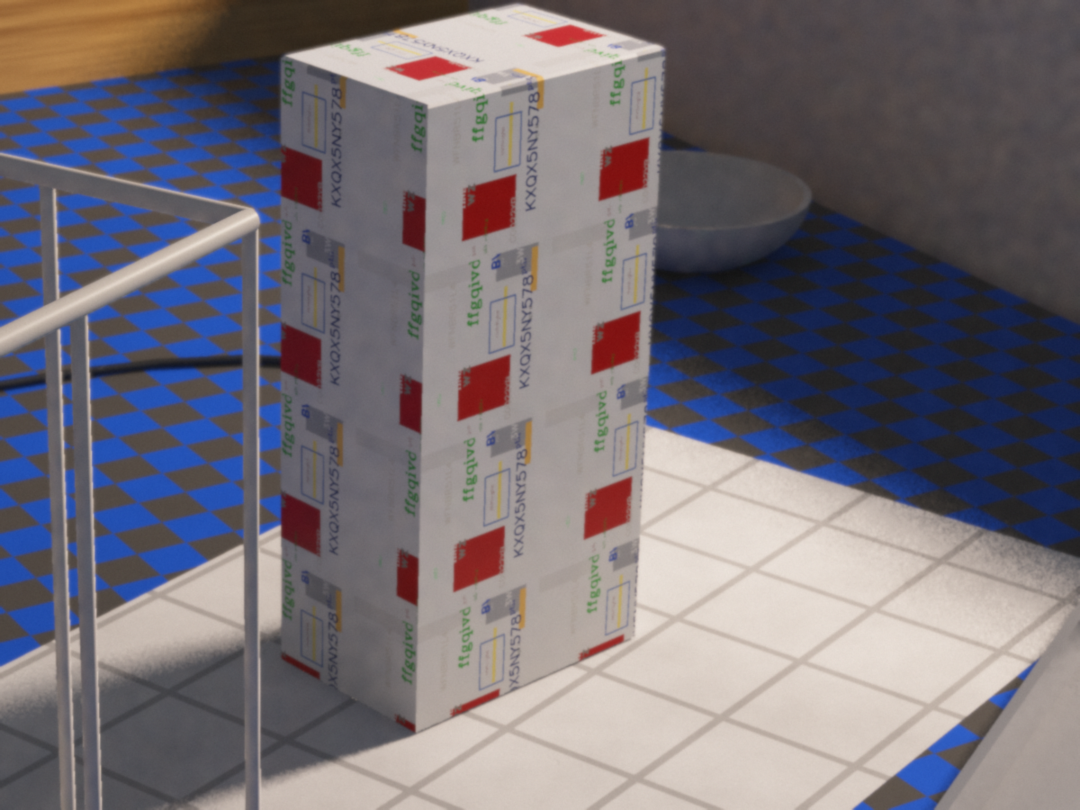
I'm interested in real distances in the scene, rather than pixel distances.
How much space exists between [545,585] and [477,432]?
6.3cm

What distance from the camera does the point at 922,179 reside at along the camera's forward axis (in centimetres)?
119.8

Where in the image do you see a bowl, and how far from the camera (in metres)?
(723, 203), 1.202 metres

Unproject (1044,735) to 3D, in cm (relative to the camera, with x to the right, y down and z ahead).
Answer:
(14.1, 9.2, 81.0)

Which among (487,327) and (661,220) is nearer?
(487,327)

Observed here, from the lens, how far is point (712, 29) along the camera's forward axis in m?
1.301

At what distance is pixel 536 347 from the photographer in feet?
2.596

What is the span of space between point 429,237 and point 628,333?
0.090 meters

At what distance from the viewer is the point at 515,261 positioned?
775 mm

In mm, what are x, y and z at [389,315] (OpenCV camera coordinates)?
(-40, -24, 766)

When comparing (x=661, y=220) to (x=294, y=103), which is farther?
(x=661, y=220)

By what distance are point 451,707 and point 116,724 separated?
9.3 centimetres

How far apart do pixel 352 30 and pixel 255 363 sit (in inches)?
35.66

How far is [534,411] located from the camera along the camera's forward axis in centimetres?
79.9

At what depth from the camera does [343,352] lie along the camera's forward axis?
0.784 metres

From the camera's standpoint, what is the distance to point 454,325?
2.511 ft

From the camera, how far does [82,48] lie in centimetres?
136.0
